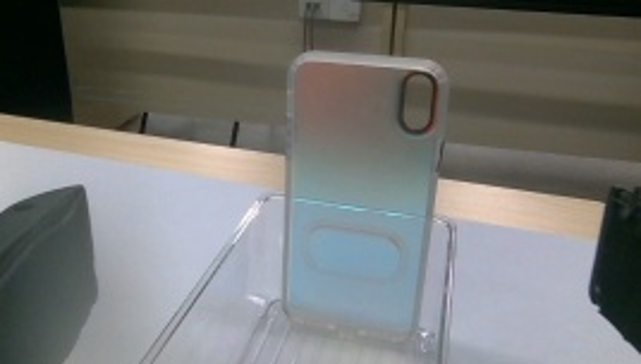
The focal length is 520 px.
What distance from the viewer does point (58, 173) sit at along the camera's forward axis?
1.431 ft

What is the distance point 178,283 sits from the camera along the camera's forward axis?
1.050 feet

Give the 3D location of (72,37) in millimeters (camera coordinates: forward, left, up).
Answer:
(1615, 797, 466)

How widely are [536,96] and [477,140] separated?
0.638 ft

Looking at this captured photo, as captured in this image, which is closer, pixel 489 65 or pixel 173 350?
pixel 173 350

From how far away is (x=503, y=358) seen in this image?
277 mm

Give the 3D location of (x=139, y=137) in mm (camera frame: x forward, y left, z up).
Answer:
(558, 198, 49)

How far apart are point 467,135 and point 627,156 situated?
16.60 inches

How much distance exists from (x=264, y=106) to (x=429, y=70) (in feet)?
4.523

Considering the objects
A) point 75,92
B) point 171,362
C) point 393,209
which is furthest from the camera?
point 75,92

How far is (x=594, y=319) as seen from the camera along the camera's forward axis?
0.999 ft

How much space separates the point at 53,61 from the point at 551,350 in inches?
54.19

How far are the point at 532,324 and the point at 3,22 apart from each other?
135.0cm

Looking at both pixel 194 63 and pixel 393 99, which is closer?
pixel 393 99

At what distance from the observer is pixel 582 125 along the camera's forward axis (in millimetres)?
1426

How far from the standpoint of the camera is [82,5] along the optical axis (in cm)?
155.9

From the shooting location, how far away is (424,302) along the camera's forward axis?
28.4cm

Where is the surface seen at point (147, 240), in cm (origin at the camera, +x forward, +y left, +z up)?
(35.7, 12.1, -4.1)

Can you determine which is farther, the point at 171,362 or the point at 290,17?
the point at 290,17

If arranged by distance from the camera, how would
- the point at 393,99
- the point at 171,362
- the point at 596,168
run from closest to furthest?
the point at 171,362 → the point at 393,99 → the point at 596,168

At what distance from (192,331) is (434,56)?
1.339 metres

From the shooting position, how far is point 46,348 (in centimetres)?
7.3

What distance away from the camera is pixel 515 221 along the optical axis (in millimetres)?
435
